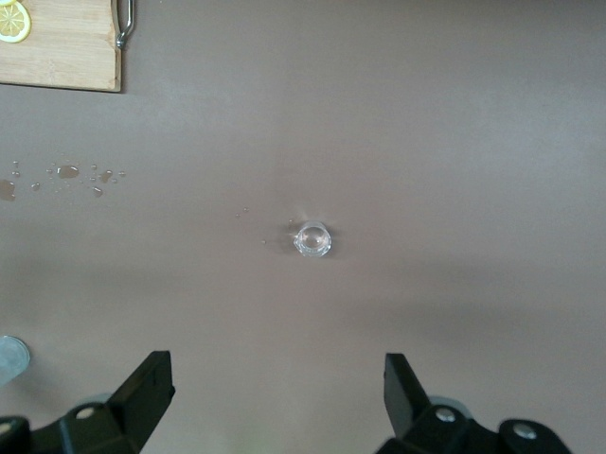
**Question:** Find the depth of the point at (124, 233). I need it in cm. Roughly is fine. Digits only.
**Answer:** 59

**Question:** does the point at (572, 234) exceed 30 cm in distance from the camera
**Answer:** Yes

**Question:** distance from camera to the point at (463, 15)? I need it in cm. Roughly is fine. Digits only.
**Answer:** 52

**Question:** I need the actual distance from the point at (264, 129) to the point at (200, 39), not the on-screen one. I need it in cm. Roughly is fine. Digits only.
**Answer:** 16

